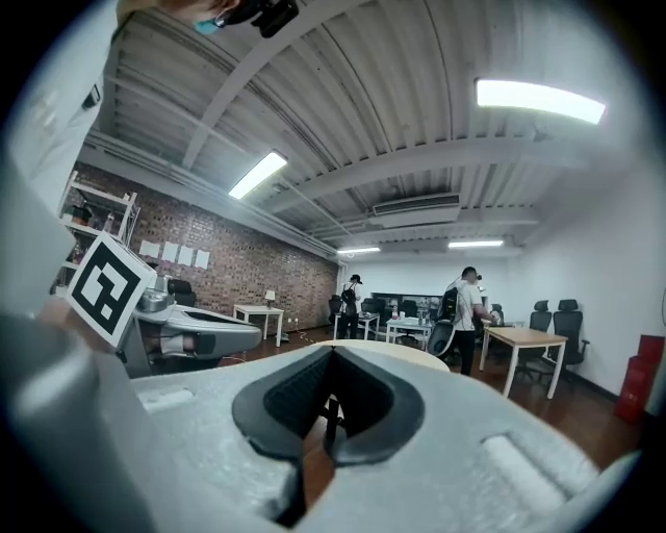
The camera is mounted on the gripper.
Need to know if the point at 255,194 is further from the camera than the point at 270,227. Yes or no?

no

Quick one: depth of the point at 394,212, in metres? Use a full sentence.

The point at 394,212 has a depth from the camera of 2.58 m.

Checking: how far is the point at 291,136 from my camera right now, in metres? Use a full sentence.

The picture puts the point at 291,136 at a depth of 1.60 m.

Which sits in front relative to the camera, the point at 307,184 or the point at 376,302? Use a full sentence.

Between the point at 307,184 and the point at 376,302, the one closer to the camera is the point at 307,184.

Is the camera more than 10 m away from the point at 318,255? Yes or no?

no

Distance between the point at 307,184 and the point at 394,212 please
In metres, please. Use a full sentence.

The distance from the point at 307,184 to the point at 394,212 is 1.58 m.

